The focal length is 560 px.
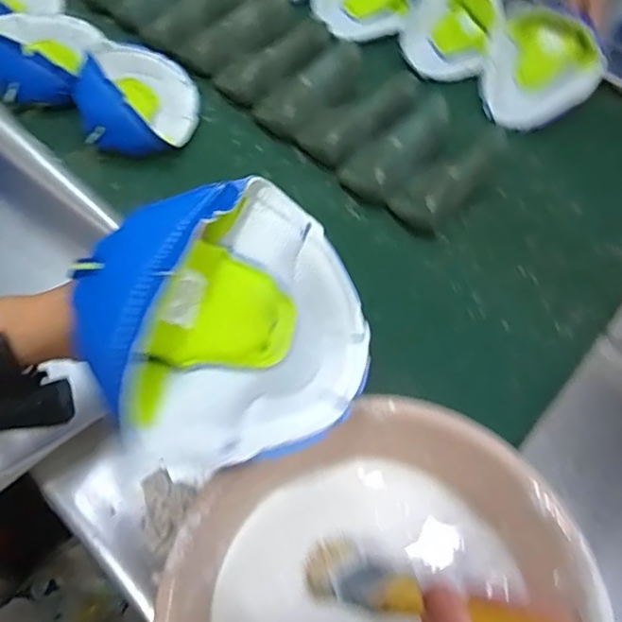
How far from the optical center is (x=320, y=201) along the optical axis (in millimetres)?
780

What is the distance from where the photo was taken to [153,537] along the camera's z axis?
497mm

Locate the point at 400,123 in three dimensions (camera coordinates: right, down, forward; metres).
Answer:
(0.130, -0.272, 0.809)

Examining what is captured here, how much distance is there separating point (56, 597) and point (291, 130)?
0.658 m

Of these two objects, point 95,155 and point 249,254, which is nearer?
point 249,254

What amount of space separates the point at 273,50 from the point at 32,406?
70.8 cm

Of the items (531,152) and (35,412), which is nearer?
(35,412)

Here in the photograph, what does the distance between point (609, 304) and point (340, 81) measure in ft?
1.654

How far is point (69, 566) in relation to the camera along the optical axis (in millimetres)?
564

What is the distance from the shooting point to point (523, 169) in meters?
0.834

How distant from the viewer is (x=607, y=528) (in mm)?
547

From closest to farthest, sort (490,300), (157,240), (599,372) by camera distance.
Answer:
(157,240)
(599,372)
(490,300)

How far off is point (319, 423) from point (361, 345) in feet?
0.219

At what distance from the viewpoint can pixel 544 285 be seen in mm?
728

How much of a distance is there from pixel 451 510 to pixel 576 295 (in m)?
0.385

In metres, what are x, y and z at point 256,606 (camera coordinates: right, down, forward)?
(-0.048, 0.262, 0.495)

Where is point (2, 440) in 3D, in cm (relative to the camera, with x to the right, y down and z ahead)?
(-29.4, 12.4, 53.1)

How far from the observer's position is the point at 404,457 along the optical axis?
1.601 feet

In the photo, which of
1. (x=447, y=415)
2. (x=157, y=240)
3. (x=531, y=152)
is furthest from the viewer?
(x=531, y=152)

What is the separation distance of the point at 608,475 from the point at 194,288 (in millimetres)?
483

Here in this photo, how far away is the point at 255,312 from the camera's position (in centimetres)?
36.2

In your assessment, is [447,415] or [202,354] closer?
[202,354]

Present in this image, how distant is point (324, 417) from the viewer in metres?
0.380
